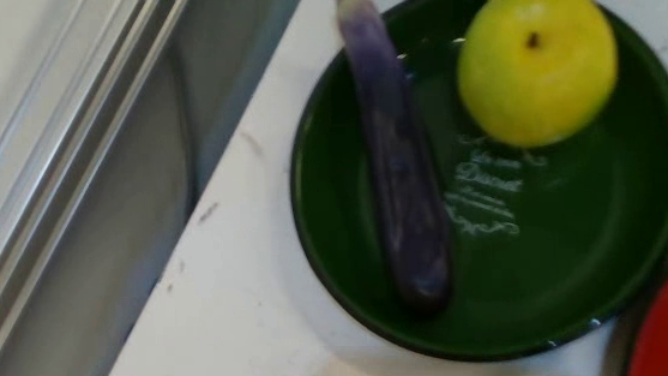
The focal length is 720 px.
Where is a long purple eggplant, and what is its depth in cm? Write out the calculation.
Location: (413, 225)
Edge pixels: (369, 160), (429, 148)
Size in pixels = √((429 - 369)² + (160 - 148)²) = 61 px
Real size ≈ 3.5 cm
Depth = focal length × real size / size in pixels = 720 × 3.5 / 61 = 41.3 cm
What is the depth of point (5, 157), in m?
0.532
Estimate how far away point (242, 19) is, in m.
0.778
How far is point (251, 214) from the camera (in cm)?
47.4
